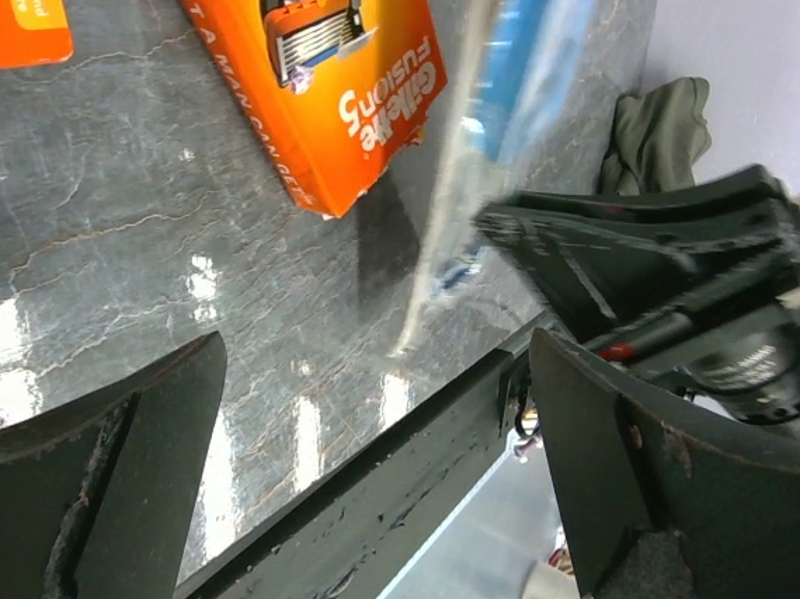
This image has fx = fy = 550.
### how far r the fingers from the orange Gillette pack at (x=313, y=24)
Round it.
About 12 cm

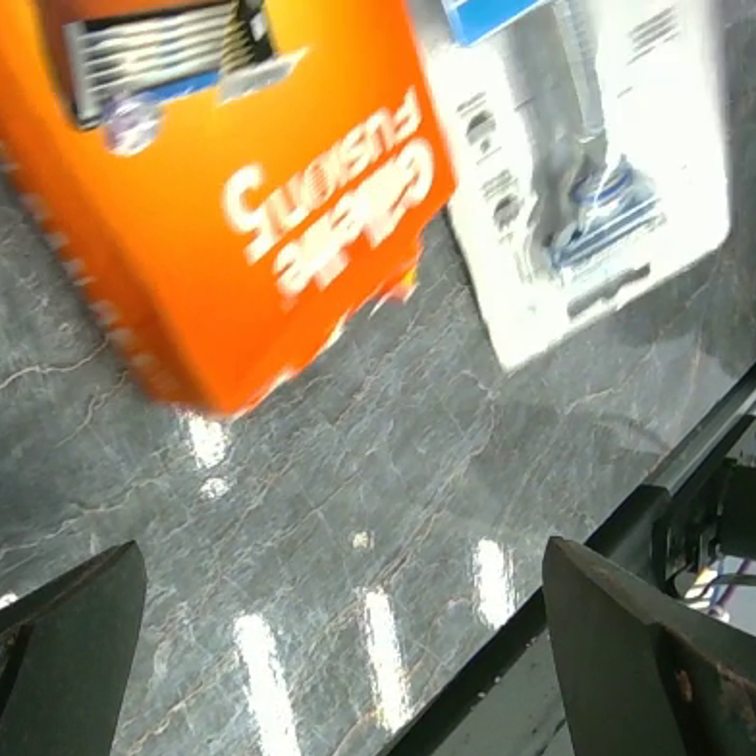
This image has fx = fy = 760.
### how far r the fingers from the orange Gillette pack at (x=230, y=164)
Round it.
About 8 cm

